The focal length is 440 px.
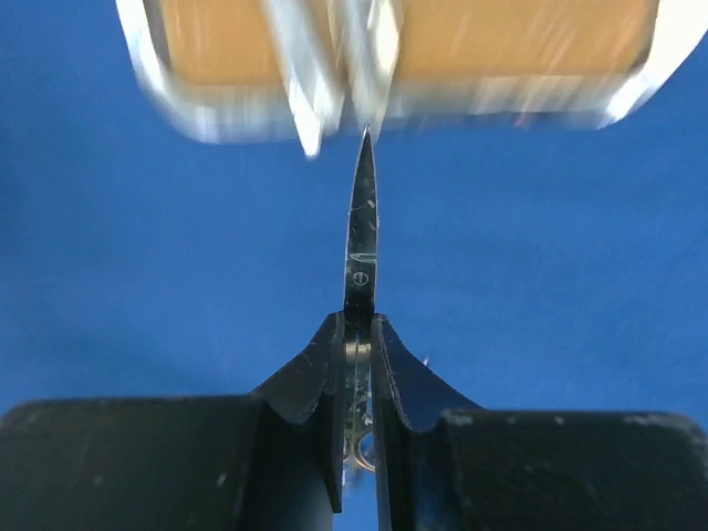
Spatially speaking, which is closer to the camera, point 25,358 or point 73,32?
point 73,32

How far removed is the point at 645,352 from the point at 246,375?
24.9 cm

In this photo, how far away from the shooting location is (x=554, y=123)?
0.678ft

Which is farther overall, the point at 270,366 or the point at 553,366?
the point at 270,366

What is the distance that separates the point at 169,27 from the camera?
20.9cm

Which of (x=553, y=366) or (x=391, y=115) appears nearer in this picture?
(x=391, y=115)

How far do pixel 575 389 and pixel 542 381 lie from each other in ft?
0.069

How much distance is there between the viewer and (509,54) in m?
0.195

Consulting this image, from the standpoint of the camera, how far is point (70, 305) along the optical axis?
0.293m

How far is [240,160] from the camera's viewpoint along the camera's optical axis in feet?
0.772

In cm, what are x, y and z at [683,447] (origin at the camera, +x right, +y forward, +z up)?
(2.4, 3.2, -1.3)

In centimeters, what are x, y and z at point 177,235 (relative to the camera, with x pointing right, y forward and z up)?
(-11.1, 25.9, 2.2)

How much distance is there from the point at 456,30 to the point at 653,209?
0.432 ft

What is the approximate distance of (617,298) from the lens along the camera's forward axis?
239 mm

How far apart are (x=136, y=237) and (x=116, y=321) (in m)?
0.068

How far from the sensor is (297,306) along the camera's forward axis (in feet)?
0.881

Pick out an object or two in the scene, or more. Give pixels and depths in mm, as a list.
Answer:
- steel tray (194,113): 226 mm

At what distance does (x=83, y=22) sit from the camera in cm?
21.6
